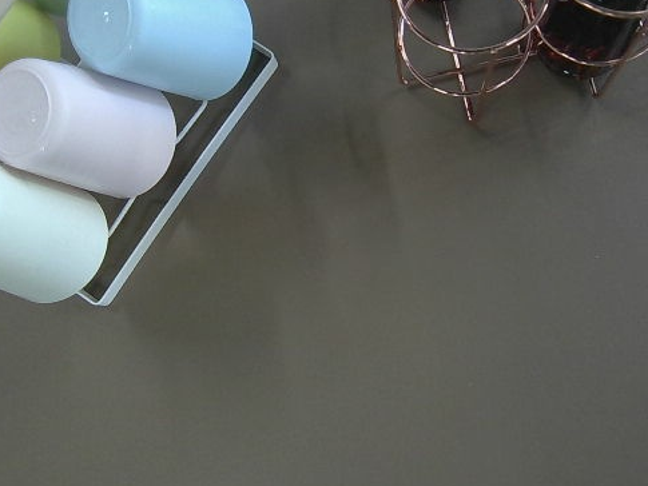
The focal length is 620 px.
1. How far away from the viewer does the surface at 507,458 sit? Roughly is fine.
roughly 40 centimeters
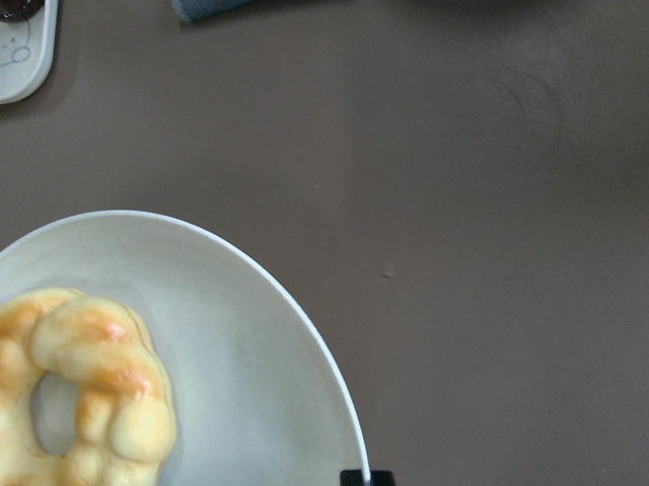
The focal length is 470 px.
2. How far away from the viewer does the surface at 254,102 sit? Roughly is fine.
roughly 28 centimeters
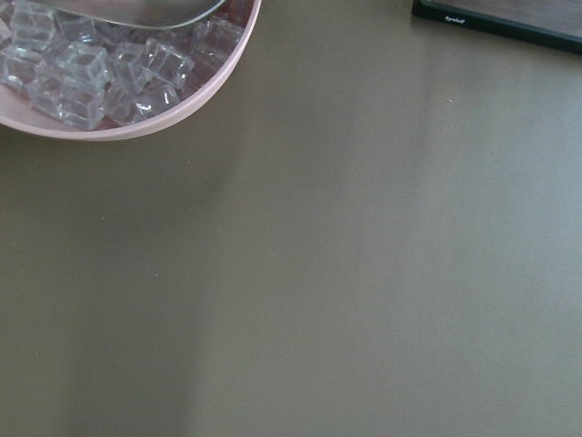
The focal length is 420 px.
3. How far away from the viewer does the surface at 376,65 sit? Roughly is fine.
roughly 34 centimeters
